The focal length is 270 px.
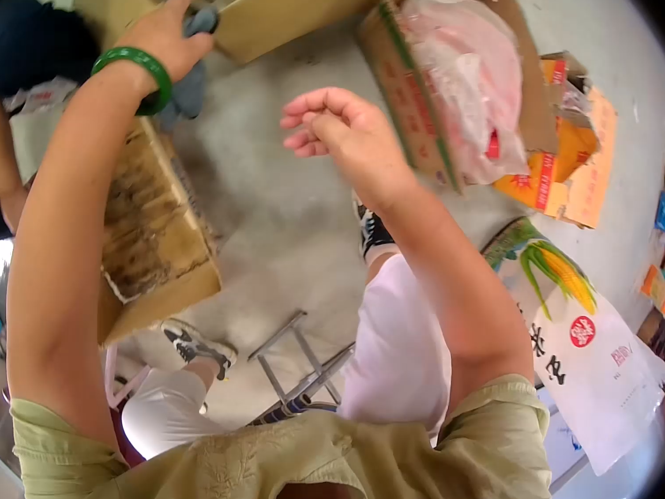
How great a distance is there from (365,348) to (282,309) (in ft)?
1.474

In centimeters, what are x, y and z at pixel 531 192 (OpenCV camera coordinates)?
(43.5, -12.2, 46.3)

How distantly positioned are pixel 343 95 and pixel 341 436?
0.305 metres

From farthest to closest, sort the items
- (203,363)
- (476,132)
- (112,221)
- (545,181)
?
1. (203,363)
2. (112,221)
3. (545,181)
4. (476,132)

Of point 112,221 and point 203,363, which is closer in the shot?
point 112,221

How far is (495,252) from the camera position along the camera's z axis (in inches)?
25.20

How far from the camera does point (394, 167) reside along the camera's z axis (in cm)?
20.9

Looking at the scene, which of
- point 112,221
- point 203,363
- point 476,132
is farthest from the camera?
point 203,363

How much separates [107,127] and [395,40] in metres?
0.360

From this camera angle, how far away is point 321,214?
627 mm

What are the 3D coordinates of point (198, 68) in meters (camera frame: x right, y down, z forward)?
(-0.122, -0.176, 0.194)

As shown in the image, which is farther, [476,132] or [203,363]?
[203,363]

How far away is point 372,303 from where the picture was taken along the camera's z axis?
0.410m

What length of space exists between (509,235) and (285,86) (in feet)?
2.214

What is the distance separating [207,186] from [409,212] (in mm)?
503

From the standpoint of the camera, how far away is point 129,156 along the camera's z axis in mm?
457

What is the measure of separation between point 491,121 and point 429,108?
0.094m

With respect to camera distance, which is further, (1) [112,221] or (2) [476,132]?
(1) [112,221]

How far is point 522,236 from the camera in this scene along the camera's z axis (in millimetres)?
597

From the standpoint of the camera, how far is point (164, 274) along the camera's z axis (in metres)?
0.570

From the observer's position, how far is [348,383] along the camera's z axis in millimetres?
322

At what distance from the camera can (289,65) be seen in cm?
45.9

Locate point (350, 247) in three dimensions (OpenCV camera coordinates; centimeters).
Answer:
(4.6, -0.5, 68.1)
